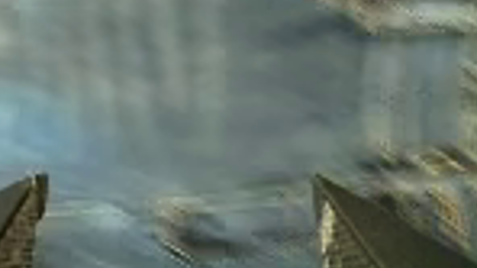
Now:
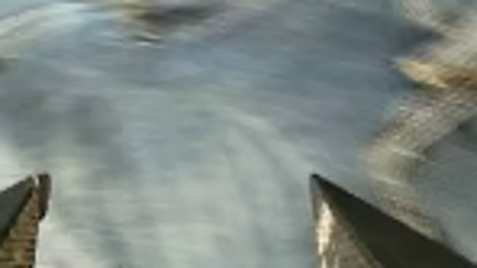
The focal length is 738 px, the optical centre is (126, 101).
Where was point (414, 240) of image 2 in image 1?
on the gripper
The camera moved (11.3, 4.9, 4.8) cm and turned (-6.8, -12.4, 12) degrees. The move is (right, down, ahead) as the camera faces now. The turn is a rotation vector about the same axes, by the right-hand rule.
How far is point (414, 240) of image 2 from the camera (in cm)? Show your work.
Same point in image 1: it moves with the camera, so can't triangulate
Depth ≈ 13.6 cm
